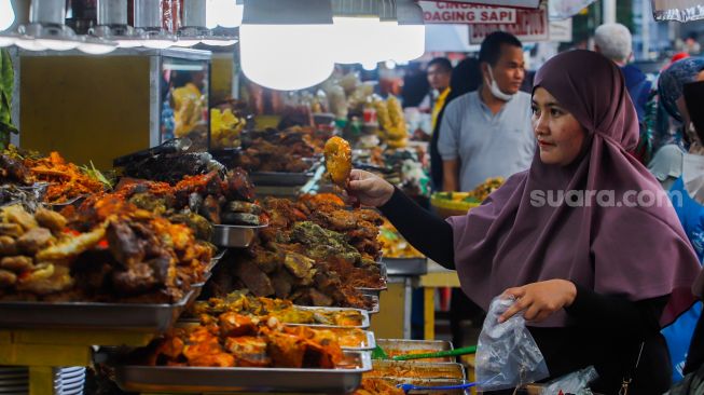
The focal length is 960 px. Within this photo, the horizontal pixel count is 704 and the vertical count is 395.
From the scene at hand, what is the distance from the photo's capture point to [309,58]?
12.5ft

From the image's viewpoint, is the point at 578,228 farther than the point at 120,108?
No

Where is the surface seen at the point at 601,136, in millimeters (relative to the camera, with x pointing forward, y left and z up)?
(3393, -882, 216)

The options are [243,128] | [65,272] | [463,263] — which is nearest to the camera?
[65,272]

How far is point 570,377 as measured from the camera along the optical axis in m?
3.35

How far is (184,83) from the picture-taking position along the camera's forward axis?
5094 mm

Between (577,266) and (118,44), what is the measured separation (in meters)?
1.71

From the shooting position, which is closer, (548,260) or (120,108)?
(548,260)

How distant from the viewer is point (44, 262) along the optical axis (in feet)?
7.36

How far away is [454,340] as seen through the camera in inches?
308

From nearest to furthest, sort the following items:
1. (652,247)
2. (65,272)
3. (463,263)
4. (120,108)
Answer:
1. (65,272)
2. (652,247)
3. (463,263)
4. (120,108)

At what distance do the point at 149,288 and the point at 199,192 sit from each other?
87 centimetres

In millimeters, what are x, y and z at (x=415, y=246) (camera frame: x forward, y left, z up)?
(4008, -266, -205)

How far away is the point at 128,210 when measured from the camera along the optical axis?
7.95 ft

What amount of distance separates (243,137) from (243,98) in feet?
4.05

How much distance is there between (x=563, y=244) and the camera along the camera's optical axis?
344 cm

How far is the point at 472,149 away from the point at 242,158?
247 cm

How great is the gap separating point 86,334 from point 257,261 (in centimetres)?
112

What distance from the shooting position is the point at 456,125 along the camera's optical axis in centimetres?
783

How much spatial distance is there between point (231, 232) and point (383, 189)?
1064 mm

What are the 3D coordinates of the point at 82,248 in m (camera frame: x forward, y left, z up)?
(2.28, 0.64, -0.12)

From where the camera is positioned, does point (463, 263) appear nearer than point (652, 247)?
No

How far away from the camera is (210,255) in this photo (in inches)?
107
